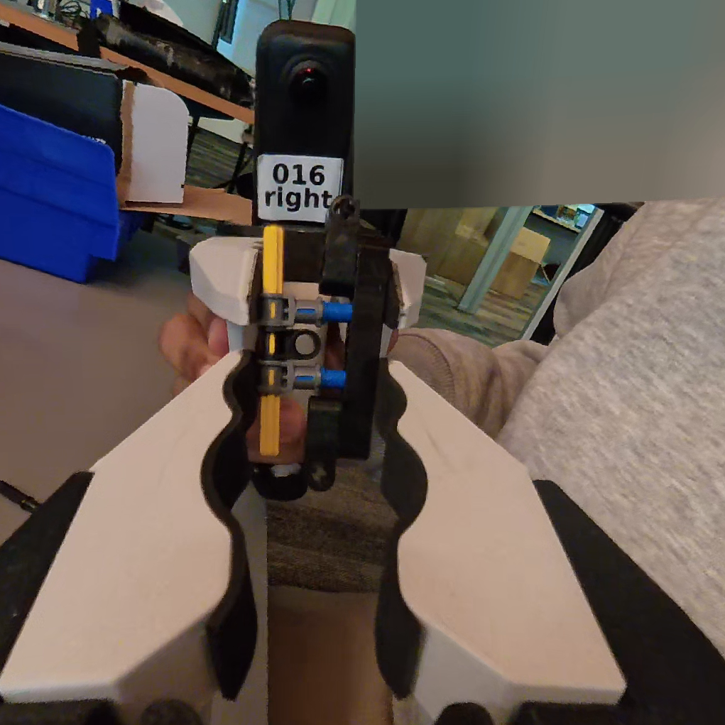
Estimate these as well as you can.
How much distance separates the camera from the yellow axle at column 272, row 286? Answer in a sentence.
From the viewpoint of this photo, the yellow axle at column 272, row 286 is 13.9cm away.
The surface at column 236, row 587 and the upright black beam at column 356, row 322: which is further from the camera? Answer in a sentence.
Of the surface at column 236, row 587 and the upright black beam at column 356, row 322, the one with the larger depth is the upright black beam at column 356, row 322.
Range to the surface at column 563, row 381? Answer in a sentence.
The surface at column 563, row 381 has a depth from the camera of 26.5cm.
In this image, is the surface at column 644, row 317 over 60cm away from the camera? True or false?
False
